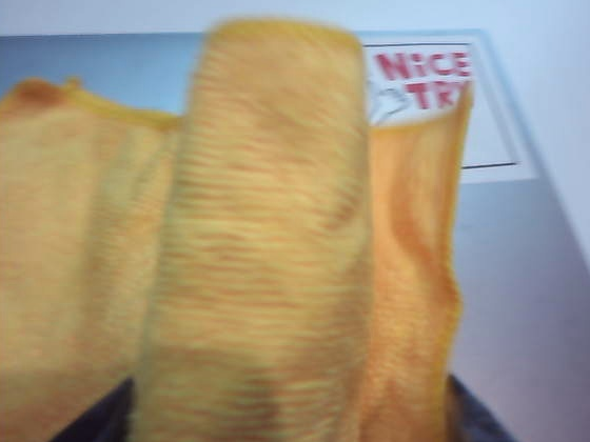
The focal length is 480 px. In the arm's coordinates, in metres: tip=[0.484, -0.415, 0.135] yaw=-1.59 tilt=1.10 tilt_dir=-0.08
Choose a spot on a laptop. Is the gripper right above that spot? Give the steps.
Laptop: at (561, 298)
Spot straight below the gripper: (279, 440)
Gap right in the image ≈ 0.105 m
Gap up in the image ≈ 0.053 m
Image right, in the arm's axes = (cos(yaw), sin(yaw)) = (cos(-1.59), sin(-1.59)) = (-0.019, -1.000)
Image up, in the arm's axes = (-sin(yaw), cos(yaw)) = (1.000, -0.019)
Move = gap right * image right + gap up * image up = 0.105 * (-0.019, -1.000) + 0.053 * (1.000, -0.019) = (0.051, -0.106) m
Target = tip + move = (0.484, -0.415) + (0.051, -0.106) = (0.535, -0.521) m
Distance to move = sqrt(0.051^2 + (-0.106)^2) = 0.118 m
Lined up (within 0.02 m)? 0.118 >= 0.02, so no
